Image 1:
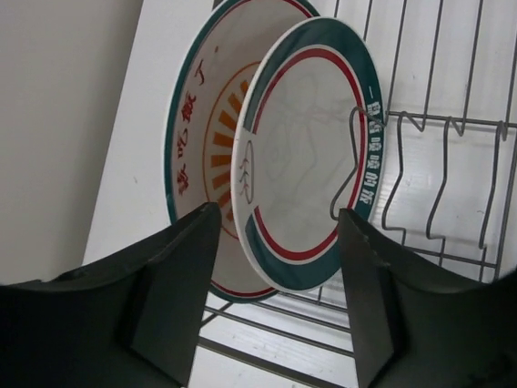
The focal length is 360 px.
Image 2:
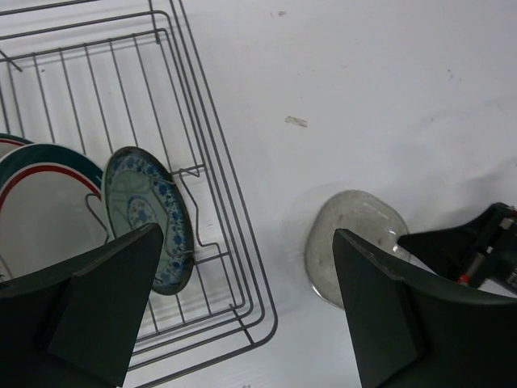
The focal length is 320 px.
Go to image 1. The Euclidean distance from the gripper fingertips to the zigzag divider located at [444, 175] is 21 cm.
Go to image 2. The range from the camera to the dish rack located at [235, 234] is 40 cm.
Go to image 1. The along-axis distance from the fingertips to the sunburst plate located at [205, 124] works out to 6 cm.
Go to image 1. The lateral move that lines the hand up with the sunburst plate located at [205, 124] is 4 cm to the left.
